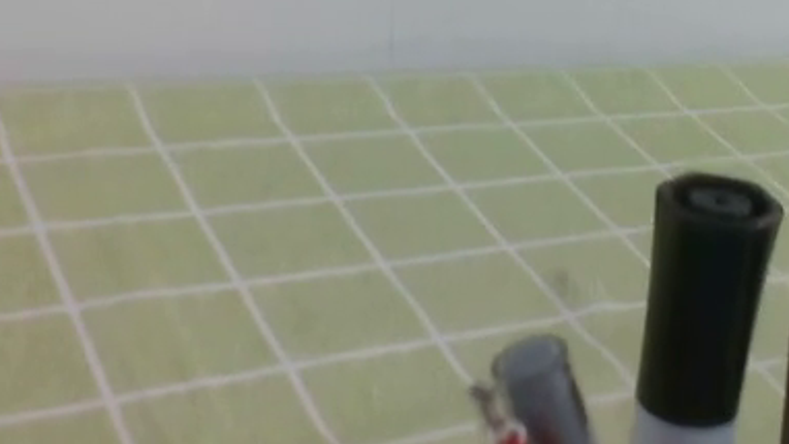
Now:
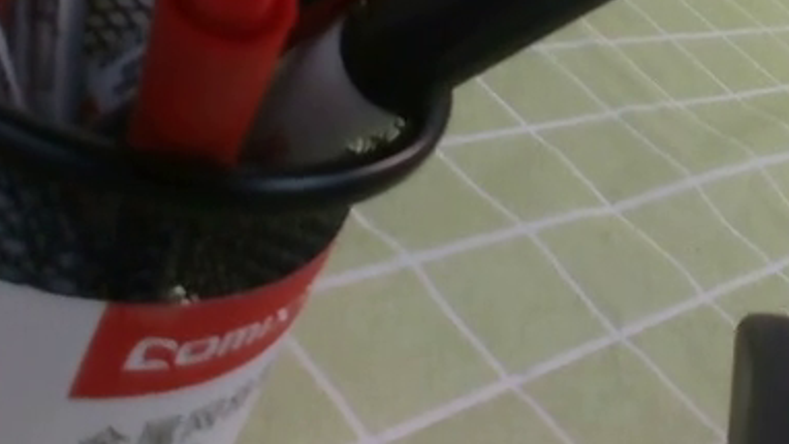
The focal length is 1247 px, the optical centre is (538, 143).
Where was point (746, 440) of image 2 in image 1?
on the gripper
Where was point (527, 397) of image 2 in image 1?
out of view
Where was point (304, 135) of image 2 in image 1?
out of view
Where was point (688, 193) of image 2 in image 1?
out of view
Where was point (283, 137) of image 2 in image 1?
out of view
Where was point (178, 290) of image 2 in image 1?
out of view
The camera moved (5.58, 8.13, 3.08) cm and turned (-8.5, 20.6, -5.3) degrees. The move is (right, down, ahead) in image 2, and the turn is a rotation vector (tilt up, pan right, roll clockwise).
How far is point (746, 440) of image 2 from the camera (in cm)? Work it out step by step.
Same point in image 1: it moves with the camera, so can't triangulate
Depth by eye: about 8.6 cm
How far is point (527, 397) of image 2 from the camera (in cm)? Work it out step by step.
Same point in image 1: out of view, so can't triangulate
Depth by eye: about 29.2 cm
